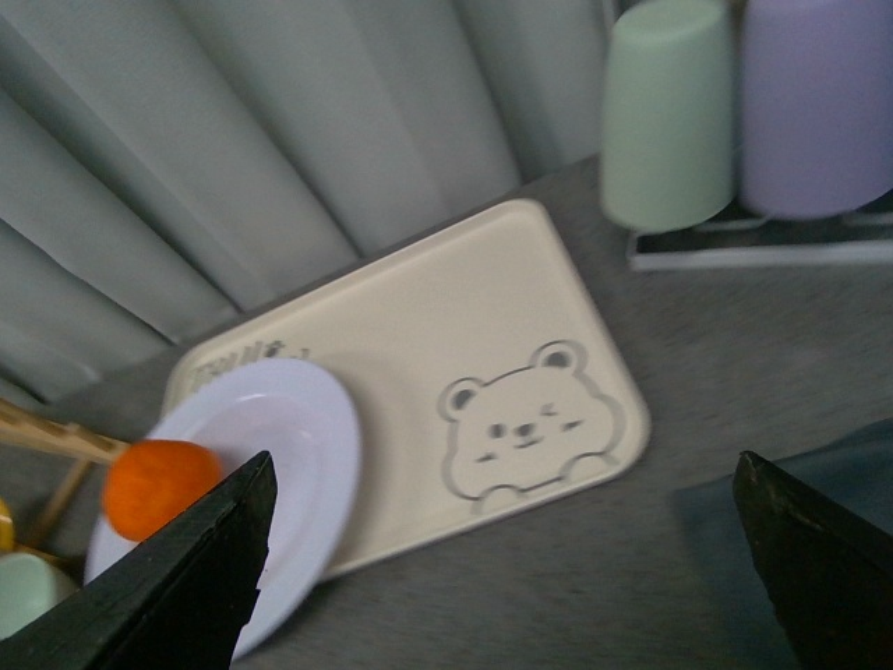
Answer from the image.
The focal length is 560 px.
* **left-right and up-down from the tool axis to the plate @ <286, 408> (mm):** left by 139, down by 202
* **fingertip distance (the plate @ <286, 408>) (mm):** 376
